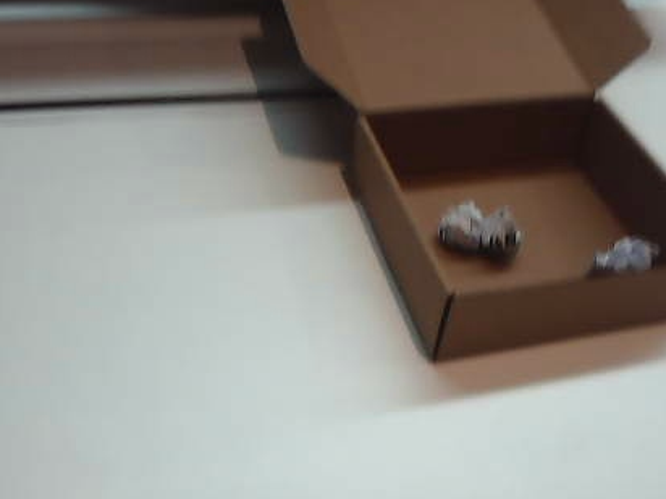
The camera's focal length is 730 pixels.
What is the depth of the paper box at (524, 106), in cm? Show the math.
True size: about 23.3 cm
Endpoints: (353, 174), (619, 69)
Apparent size = sqrt((619 - 353)^2 + (174 - 69)^2) = 286 px
Depth = focal length * true size / apparent size = 730 * 23.3 / 286 = 59.5 cm
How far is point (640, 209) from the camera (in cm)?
55.8
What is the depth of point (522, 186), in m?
0.600
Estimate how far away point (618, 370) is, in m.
0.487
